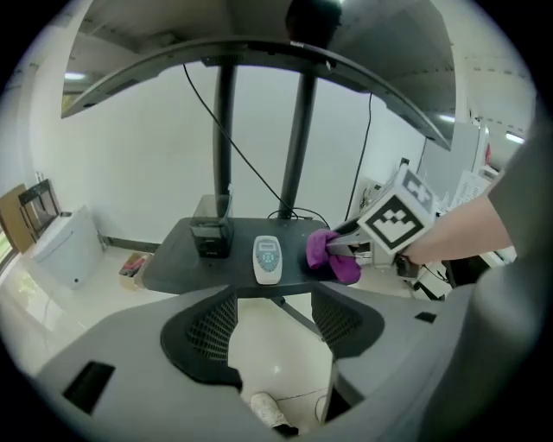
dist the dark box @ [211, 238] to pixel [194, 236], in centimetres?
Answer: Approximately 3 cm.
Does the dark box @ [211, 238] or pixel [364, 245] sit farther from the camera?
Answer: The dark box @ [211, 238].
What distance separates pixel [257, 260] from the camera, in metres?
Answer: Approximately 0.25 m.
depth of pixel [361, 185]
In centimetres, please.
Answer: Approximately 88 cm.
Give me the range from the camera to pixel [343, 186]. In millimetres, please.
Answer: Approximately 891 mm.
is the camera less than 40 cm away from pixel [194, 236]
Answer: Yes.
